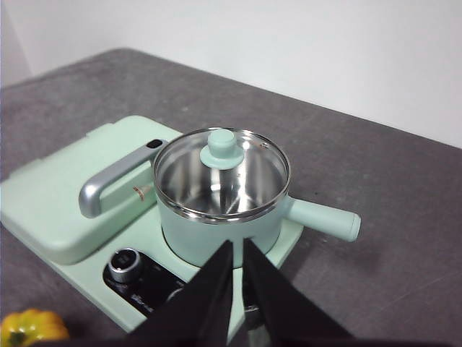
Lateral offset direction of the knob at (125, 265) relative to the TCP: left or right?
left
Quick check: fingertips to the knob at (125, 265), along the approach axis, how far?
187 millimetres
